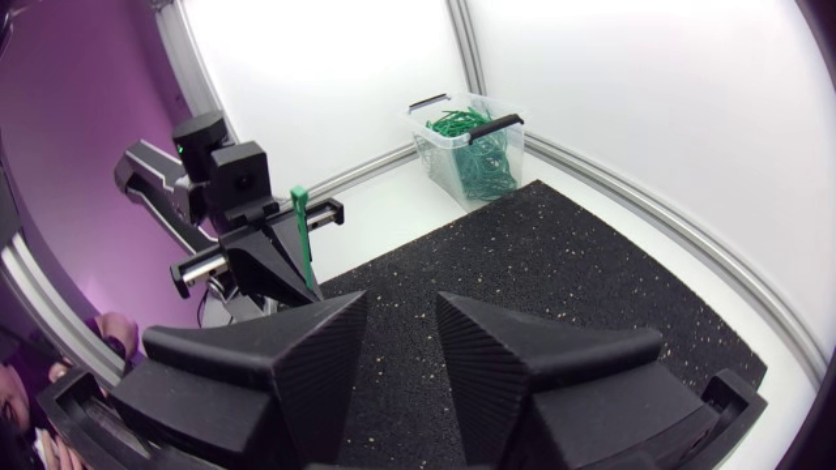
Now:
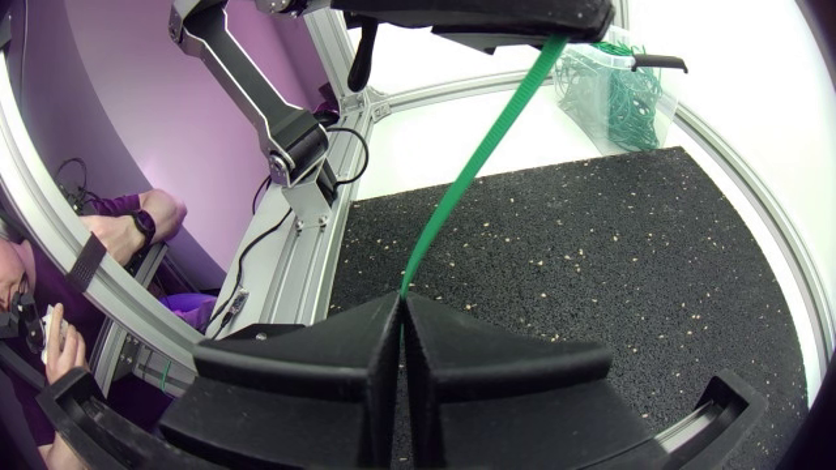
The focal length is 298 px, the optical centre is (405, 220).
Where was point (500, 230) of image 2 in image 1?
[390, 299]
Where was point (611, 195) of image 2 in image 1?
[474, 246]
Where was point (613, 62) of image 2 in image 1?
[452, 143]
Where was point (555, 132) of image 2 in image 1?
[425, 204]
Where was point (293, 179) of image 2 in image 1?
[227, 295]
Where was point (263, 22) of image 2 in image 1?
[165, 127]
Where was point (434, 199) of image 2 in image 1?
[338, 287]
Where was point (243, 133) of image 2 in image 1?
[165, 245]
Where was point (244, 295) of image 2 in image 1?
hidden
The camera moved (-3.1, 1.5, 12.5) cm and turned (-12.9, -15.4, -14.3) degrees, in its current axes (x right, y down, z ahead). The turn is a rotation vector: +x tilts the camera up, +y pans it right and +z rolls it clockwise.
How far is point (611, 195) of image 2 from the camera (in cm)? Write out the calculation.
In image 1: (474, 246)
Lens distortion: too large to triangulate
Depth by eye: about 32.4 cm
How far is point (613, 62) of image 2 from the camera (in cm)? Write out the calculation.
In image 1: (452, 143)
Lens distortion: too large to triangulate
Depth by eye: about 26.3 cm
